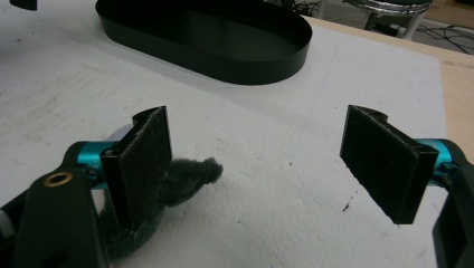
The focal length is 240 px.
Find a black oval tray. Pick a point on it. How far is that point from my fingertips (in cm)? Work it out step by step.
Where the fingertips would meet: pixel (255, 147), depth ≈ 11.2 cm
Black oval tray: pixel (237, 41), depth ≈ 32.2 cm
Forward = object depth − fingertip depth = 32.2 − 11.2 = 21.0 cm
Right of the fingertips ≈ -0.8 cm
Down from the fingertips ≈ -12.9 cm
Distance = √(forward² + right² + down²) = √(21.0² + (-0.8)² + (-12.9)²) = 24.7 cm
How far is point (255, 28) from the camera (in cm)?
34.8
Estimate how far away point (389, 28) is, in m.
1.744
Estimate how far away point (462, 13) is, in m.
1.785
